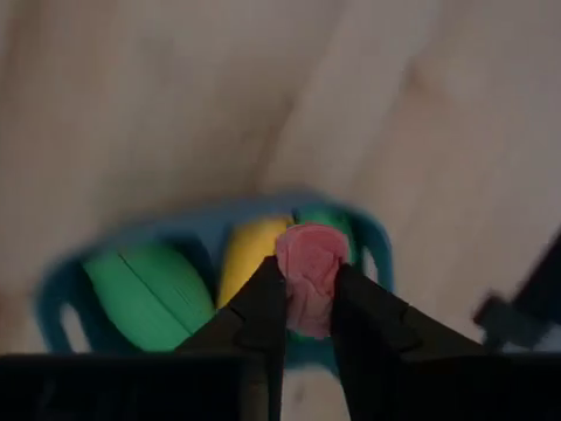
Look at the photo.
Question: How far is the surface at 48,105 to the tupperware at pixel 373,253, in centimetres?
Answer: 17.3 centimeters

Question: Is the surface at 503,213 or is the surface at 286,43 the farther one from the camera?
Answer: The surface at 503,213

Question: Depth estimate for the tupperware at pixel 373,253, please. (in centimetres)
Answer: 17.8 centimeters

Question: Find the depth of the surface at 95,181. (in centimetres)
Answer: 19.7 centimeters

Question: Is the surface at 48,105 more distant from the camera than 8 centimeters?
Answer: Yep

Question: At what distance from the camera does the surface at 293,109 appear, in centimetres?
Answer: 20.1 centimeters

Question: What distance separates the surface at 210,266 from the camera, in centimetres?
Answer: 20.2 centimeters

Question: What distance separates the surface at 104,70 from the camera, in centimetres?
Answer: 18.1 centimeters

